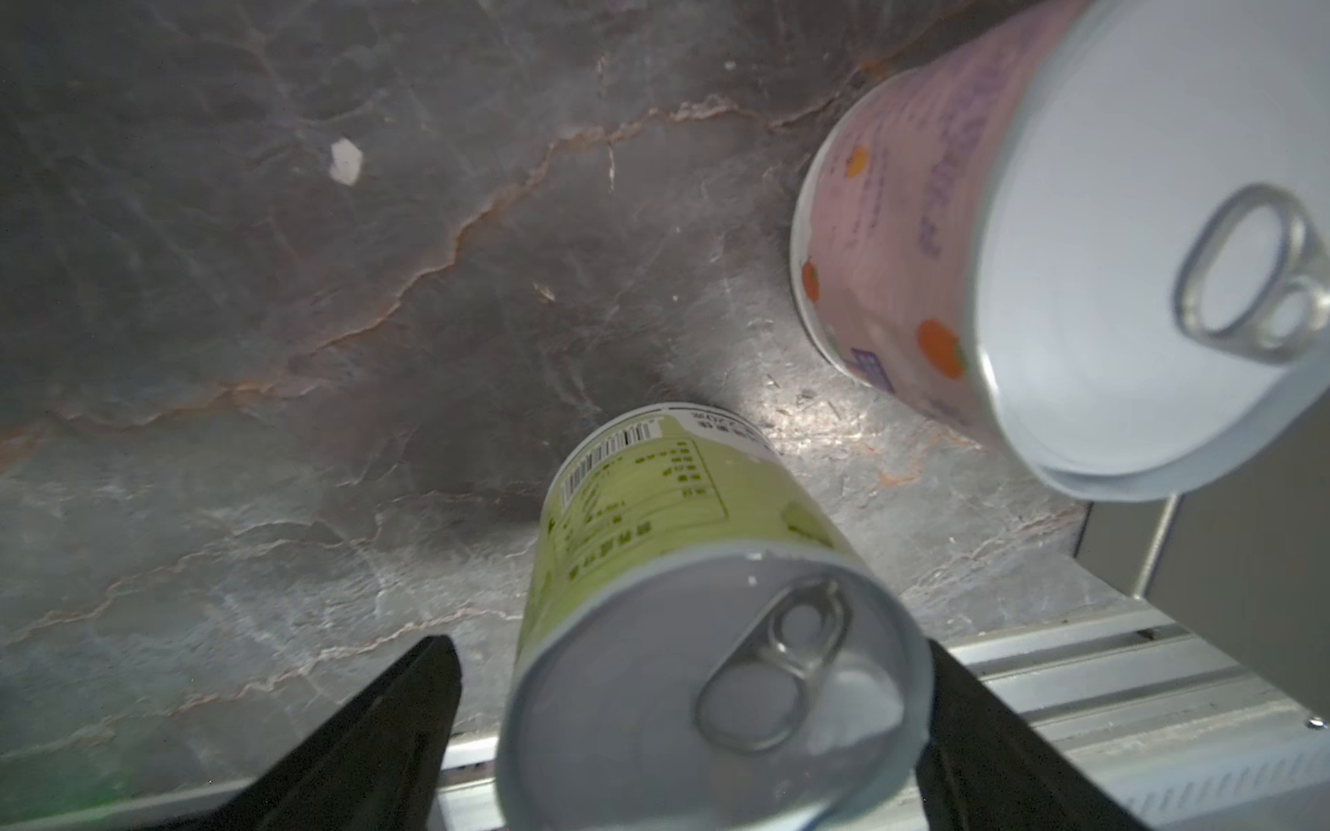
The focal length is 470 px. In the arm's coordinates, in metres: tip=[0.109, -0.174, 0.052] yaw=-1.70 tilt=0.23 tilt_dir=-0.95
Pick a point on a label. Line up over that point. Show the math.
Label: at (676, 480)
Where the gripper would land: (643, 540)
Gap right in the image: about 0.004 m
Gap up in the image: about 0.034 m
Image right, in the arm's axes = (cos(yaw), sin(yaw)) = (cos(-1.70), sin(-1.70)) = (-0.129, -0.992)
Image up, in the arm's axes = (-sin(yaw), cos(yaw)) = (0.992, -0.129)
Move = gap right * image right + gap up * image up = 0.004 * (-0.129, -0.992) + 0.034 * (0.992, -0.129) = (0.033, -0.008) m
Target = tip + move = (0.109, -0.174) + (0.033, -0.008) = (0.142, -0.182) m
Distance to move = sqrt(0.033^2 + (-0.008)^2) = 0.034 m
Lined up to begin with (within 0.02 m)? 0.034 >= 0.02, so no
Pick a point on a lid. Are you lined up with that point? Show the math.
Lid: at (1152, 284)
Where the gripper would land: (643, 540)
Gap right in the image: about 0.068 m
Gap up in the image: about 0.071 m
Image right, in the arm's axes = (cos(yaw), sin(yaw)) = (cos(-1.70), sin(-1.70)) = (-0.129, -0.992)
Image up, in the arm's axes = (-sin(yaw), cos(yaw)) = (0.992, -0.129)
Move = gap right * image right + gap up * image up = 0.068 * (-0.129, -0.992) + 0.071 * (0.992, -0.129) = (0.062, -0.077) m
Target = tip + move = (0.109, -0.174) + (0.062, -0.077) = (0.171, -0.251) m
Distance to move = sqrt(0.062^2 + (-0.077)^2) = 0.099 m
Lined up (within 0.02 m)? 0.099 >= 0.02, so no
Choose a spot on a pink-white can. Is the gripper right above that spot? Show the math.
Pink-white can: at (1060, 264)
Where the gripper would land: (643, 540)
Gap right in the image: about 0.052 m
Gap up in the image: about 0.074 m
Image right, in the arm's axes = (cos(yaw), sin(yaw)) = (cos(-1.70), sin(-1.70)) = (-0.129, -0.992)
Image up, in the arm's axes = (-sin(yaw), cos(yaw)) = (0.992, -0.129)
Move = gap right * image right + gap up * image up = 0.052 * (-0.129, -0.992) + 0.074 * (0.992, -0.129) = (0.067, -0.061) m
Target = tip + move = (0.109, -0.174) + (0.067, -0.061) = (0.176, -0.235) m
Distance to move = sqrt(0.067^2 + (-0.061)^2) = 0.091 m
Lined up (within 0.02 m)? 0.091 >= 0.02, so no
